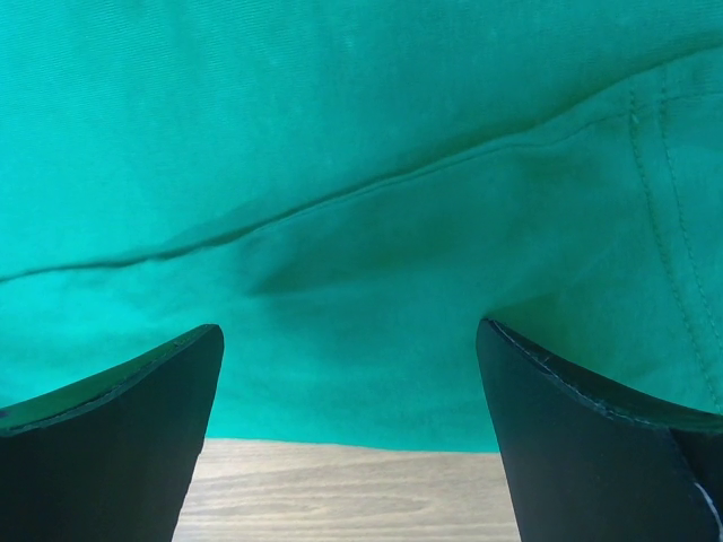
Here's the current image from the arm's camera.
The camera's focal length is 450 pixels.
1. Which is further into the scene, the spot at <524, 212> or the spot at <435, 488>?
the spot at <435, 488>
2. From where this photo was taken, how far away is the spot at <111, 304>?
20 cm
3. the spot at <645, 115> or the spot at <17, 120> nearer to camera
the spot at <645, 115>
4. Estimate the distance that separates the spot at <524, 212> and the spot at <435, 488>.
14 cm
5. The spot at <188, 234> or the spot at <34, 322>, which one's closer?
the spot at <188, 234>
